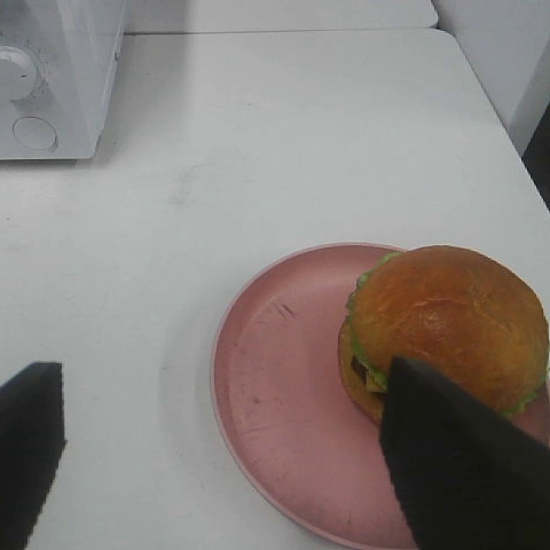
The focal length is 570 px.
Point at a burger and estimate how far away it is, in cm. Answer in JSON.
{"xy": [453, 322], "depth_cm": 29.8}
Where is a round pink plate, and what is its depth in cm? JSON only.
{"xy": [281, 379], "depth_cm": 38.2}
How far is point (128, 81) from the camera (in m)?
0.62
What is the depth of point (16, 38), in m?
0.43
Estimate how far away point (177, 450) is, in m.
0.36
